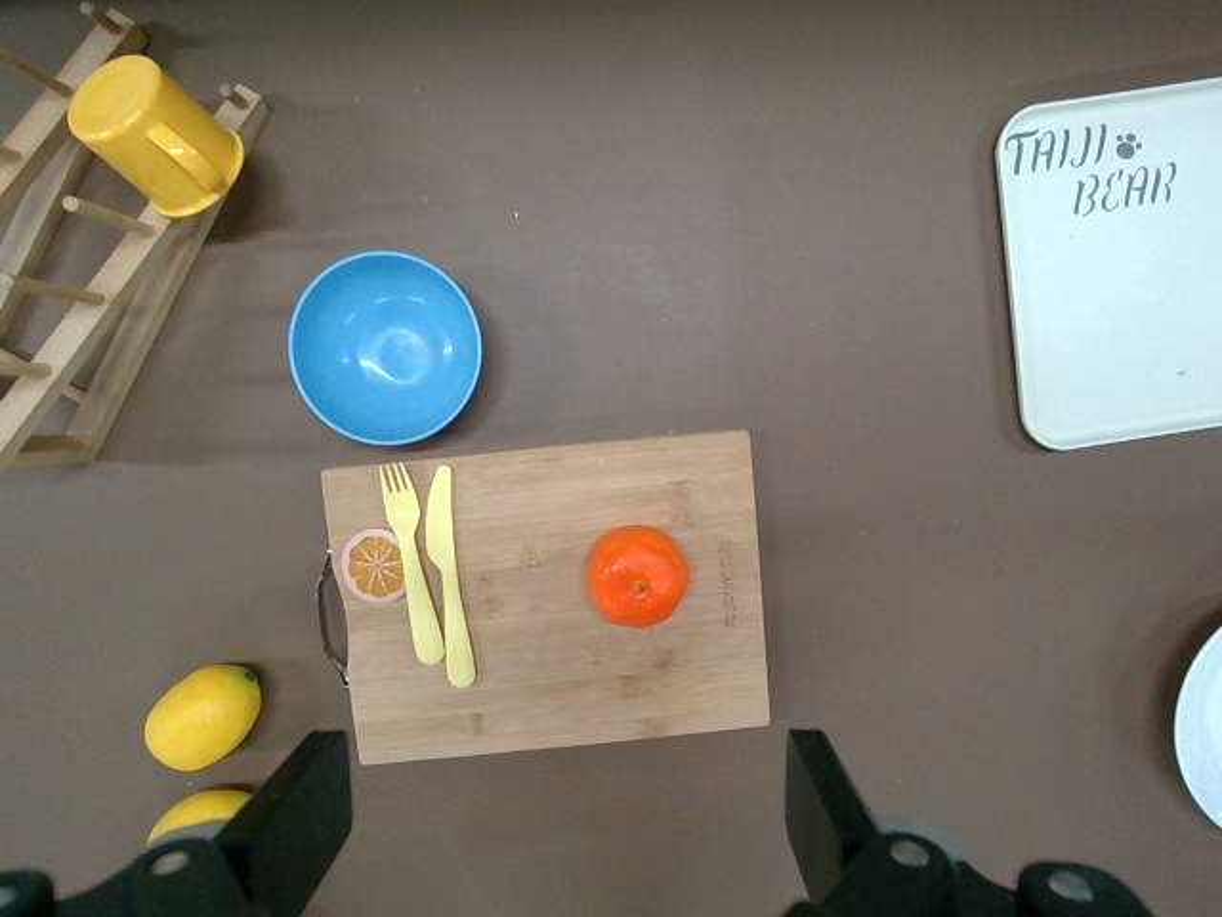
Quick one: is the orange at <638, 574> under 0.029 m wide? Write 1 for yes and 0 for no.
0

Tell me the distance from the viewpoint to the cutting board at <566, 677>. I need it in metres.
Its depth is about 0.582 m.

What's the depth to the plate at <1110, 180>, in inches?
The plate at <1110, 180> sits about 22.4 in away.

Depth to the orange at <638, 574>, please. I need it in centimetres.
51.7 cm.

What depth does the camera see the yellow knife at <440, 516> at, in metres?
0.564 m, roughly.

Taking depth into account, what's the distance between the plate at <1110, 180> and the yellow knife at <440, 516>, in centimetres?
That's roughly 58.0 cm.

